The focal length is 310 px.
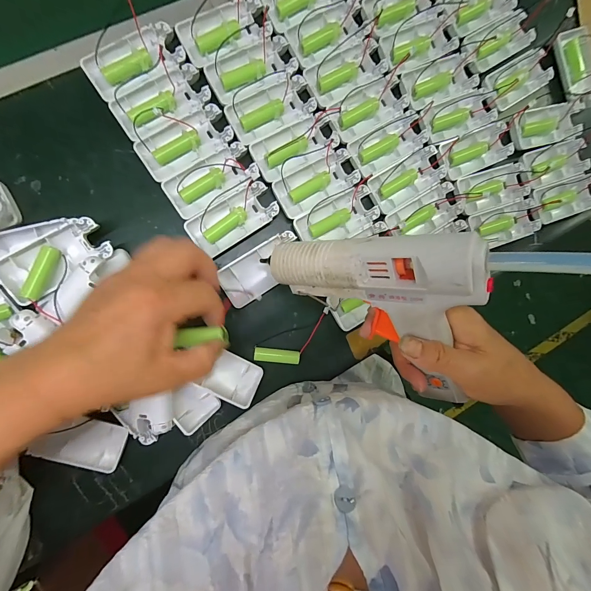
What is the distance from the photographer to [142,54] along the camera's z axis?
30.8cm

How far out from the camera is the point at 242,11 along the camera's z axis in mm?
322

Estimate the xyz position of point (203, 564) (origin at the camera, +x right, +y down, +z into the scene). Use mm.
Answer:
(-53, 156, 179)

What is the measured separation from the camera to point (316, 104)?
0.336 metres

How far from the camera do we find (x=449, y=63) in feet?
1.162

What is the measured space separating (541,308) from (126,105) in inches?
57.87

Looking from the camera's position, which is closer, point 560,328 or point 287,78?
point 287,78

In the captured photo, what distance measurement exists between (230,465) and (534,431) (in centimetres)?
25.7

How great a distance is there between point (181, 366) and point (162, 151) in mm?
228

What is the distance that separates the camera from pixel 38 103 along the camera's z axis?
0.305m

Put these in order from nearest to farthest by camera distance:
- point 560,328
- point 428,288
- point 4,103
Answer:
point 428,288 → point 4,103 → point 560,328

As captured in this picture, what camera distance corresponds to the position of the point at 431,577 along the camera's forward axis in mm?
160

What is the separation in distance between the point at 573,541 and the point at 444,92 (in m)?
0.422

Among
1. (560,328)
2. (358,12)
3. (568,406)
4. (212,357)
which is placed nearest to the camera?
(212,357)

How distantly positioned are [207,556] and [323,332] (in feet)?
0.723

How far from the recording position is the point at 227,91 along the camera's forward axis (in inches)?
12.74

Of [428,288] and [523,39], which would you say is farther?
[523,39]

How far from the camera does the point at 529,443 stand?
28.0 centimetres

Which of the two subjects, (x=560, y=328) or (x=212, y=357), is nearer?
(x=212, y=357)

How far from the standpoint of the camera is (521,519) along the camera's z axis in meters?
0.189

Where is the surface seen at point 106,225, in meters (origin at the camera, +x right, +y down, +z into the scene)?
(-0.192, -0.072, 0.314)

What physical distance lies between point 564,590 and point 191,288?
26.6cm

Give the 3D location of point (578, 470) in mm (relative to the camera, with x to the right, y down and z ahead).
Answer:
(237, 147, 259)
